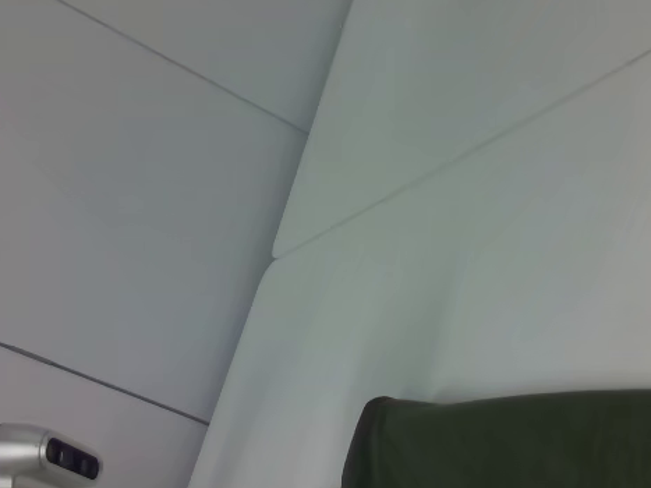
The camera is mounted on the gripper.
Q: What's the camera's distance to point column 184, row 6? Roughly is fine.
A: 1062 millimeters
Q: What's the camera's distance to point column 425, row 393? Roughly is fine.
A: 555 millimeters
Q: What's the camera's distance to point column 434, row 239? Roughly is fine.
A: 639 millimeters
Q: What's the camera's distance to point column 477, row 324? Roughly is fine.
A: 535 millimeters
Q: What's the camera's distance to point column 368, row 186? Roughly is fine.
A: 810 millimeters
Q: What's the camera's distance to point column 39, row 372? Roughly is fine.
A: 890 millimeters
